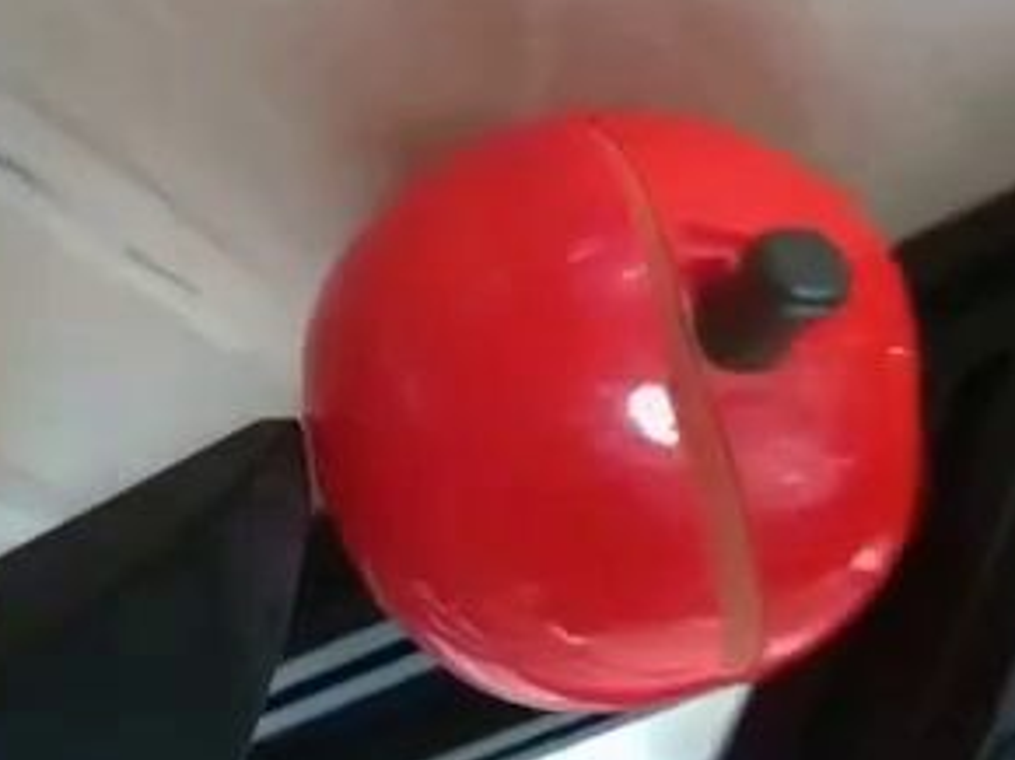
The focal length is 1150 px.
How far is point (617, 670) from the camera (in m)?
0.09
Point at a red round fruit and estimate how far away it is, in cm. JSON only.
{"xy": [610, 358], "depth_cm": 8.9}
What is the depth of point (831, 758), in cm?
12.2
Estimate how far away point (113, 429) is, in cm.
14.7
